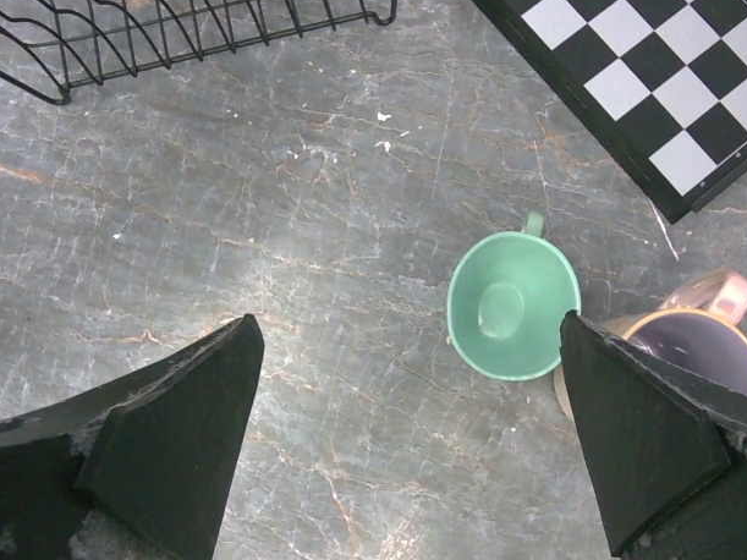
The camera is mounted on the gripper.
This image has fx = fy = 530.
If the camera were pointing due north, would the mug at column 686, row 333 be east or west of the teal cup?
Answer: east
If the right side of the image is trimmed away right up to the gripper, is the teal cup removed?
Answer: yes
Suppose someone pokes the mug so it slides right in the picture; does it go away from the centre or toward the centre of the frame?
Answer: away from the centre
